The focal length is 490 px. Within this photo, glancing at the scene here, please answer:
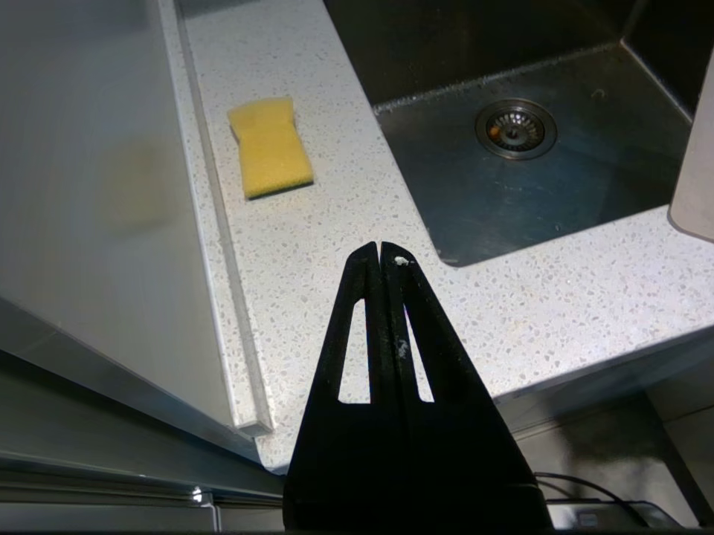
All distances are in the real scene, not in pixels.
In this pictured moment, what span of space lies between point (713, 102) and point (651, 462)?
0.984 meters

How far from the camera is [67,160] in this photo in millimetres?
163

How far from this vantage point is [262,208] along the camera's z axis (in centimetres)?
40.7

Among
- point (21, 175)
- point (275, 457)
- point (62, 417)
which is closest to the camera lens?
point (21, 175)

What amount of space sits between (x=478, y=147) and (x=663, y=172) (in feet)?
0.814

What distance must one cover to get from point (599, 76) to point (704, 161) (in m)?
0.409

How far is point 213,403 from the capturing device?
0.827 feet

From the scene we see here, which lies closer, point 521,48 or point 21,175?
point 21,175

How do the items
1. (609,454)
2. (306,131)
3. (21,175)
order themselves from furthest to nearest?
(609,454) → (306,131) → (21,175)

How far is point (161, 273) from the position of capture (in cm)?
23.1

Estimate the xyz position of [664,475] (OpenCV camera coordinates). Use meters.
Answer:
(0.702, 0.477, 1.101)

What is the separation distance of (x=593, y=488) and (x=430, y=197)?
864mm

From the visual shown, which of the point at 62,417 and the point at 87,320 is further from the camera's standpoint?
the point at 62,417

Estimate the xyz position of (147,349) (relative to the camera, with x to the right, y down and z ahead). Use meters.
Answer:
(-0.082, 0.032, 0.184)

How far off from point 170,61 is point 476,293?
34.8 cm

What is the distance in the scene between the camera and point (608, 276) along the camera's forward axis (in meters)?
0.360

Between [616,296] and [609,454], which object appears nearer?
[616,296]

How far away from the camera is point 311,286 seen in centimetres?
37.1

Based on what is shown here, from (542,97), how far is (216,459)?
67.3cm

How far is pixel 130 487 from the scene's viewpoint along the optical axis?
0.239 m

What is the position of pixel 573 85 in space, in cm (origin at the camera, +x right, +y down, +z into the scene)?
(32.8, -27.5, 73.9)

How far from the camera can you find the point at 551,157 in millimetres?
683

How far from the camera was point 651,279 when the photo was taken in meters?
0.359
